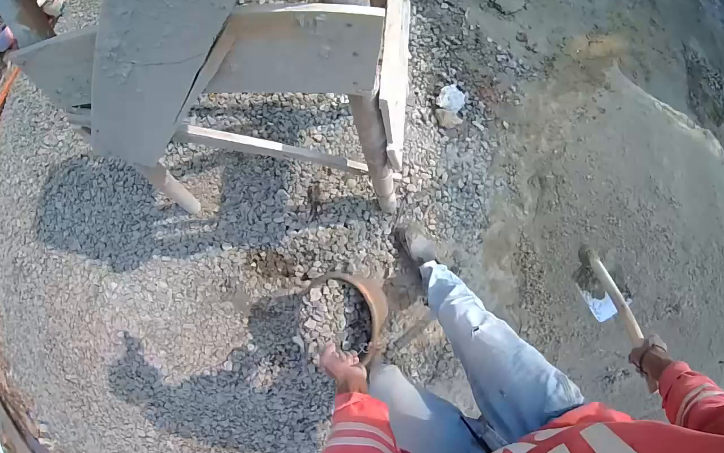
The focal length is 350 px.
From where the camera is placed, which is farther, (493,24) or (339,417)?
(493,24)

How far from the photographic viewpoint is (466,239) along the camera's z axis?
136.1 centimetres

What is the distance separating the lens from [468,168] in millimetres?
1386

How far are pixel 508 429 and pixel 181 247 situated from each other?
49.36 inches

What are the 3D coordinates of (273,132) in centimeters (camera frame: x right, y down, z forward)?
(-35.7, -36.5, 132.2)

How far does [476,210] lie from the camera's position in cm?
137.0

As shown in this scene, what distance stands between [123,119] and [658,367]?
104.7 cm

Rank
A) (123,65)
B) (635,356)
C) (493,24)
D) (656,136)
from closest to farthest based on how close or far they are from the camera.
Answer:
(123,65), (635,356), (656,136), (493,24)

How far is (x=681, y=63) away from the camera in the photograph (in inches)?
61.67

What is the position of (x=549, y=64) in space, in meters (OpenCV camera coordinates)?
(0.943, -0.822, 1.451)

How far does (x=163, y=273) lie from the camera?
1213 mm

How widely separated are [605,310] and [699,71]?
2314 mm

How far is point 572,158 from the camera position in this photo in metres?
1.264

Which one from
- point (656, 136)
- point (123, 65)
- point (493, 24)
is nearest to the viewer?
point (123, 65)

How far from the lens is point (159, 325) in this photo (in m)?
1.174

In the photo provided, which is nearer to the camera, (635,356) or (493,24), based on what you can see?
(635,356)

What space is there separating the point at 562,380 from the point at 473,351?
0.216m

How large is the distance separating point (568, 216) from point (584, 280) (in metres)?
0.371

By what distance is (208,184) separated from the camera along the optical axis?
4.349 ft

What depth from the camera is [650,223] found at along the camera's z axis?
104.2 centimetres

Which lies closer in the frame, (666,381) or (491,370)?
(666,381)

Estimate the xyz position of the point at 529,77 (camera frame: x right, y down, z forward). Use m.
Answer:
(0.803, -0.718, 1.436)

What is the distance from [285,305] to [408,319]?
1.570ft
